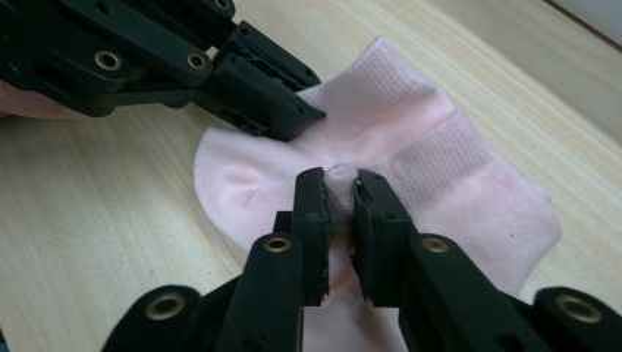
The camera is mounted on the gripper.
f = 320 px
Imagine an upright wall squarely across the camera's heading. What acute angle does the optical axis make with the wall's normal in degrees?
About 69 deg.

